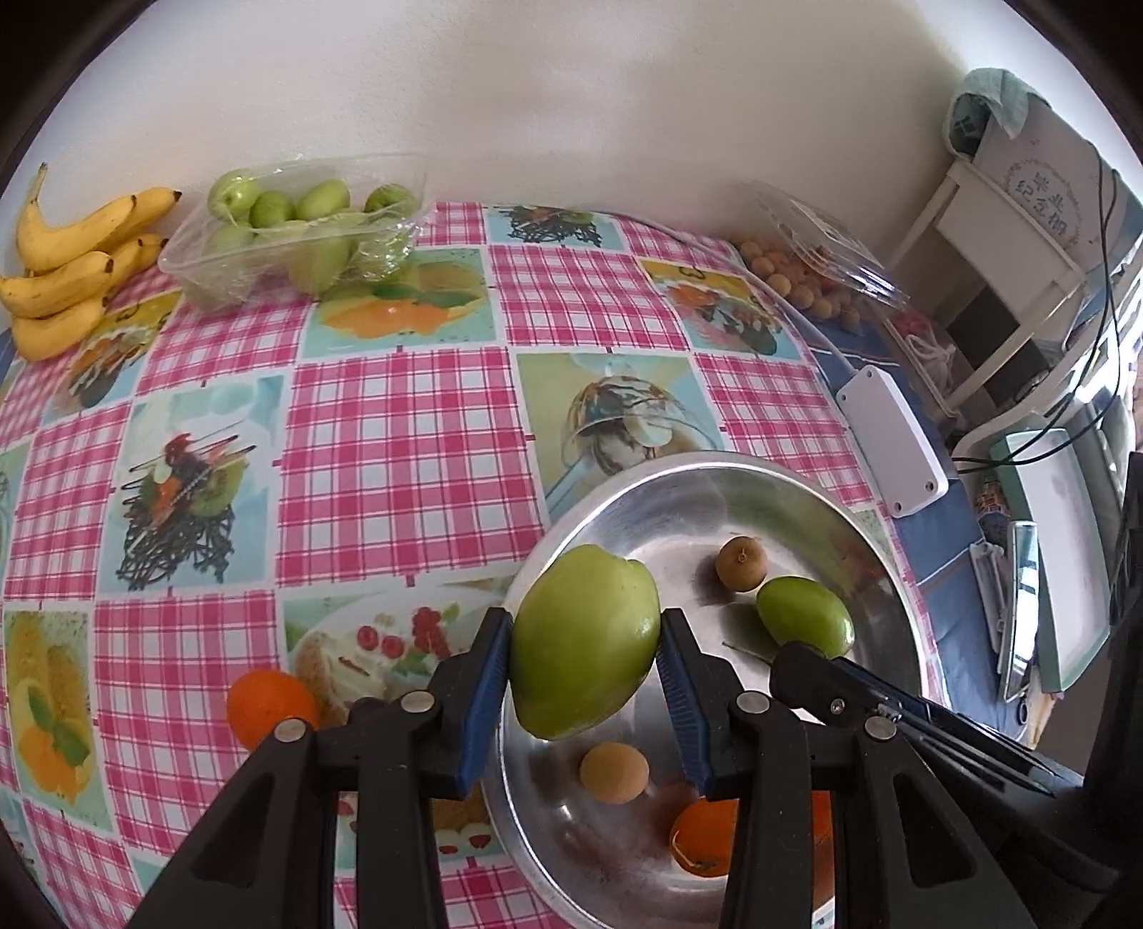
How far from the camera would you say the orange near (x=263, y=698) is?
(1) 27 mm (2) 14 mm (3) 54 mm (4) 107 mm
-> 4
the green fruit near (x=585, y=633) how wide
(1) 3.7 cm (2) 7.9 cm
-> 1
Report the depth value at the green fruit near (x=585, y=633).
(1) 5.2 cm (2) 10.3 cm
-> 2
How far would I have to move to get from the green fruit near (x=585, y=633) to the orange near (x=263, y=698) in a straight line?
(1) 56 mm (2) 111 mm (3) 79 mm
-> 2
